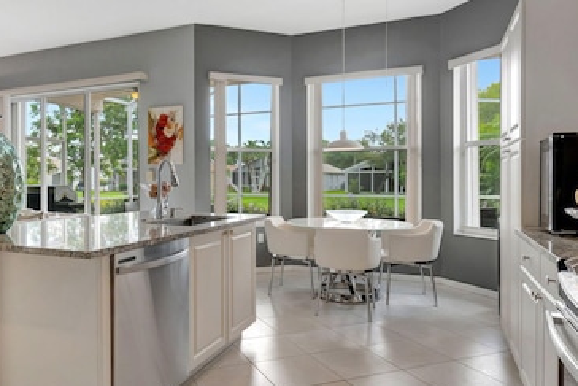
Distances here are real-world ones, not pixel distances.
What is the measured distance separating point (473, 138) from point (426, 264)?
4.65ft

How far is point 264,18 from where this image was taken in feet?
16.5

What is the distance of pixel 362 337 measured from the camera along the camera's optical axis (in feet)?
11.4

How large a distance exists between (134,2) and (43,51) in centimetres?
233

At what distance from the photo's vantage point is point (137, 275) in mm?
2005

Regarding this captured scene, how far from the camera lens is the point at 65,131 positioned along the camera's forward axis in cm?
592

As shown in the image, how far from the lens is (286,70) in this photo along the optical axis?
5.67m

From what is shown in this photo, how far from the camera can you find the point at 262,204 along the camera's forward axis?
222 inches

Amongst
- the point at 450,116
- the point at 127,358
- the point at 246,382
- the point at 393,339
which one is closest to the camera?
the point at 127,358

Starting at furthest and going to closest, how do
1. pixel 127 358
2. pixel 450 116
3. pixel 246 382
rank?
pixel 450 116, pixel 246 382, pixel 127 358

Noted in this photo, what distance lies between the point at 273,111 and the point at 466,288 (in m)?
2.90

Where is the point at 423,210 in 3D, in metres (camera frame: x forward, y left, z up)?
(5.35, -1.47, -0.19)

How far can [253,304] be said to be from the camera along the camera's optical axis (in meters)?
3.35

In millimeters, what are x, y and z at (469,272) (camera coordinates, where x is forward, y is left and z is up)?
(4996, -1829, -821)

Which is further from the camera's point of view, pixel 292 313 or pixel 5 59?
pixel 5 59

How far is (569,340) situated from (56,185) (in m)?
6.13

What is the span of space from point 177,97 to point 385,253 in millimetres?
2861

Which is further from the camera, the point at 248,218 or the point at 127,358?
the point at 248,218

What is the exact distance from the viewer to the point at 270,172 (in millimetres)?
5623

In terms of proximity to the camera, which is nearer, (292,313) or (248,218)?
(248,218)

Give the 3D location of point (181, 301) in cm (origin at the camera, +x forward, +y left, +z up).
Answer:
(238, 58, -58)

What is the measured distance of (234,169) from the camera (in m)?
5.49

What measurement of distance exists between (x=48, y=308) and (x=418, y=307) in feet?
11.0
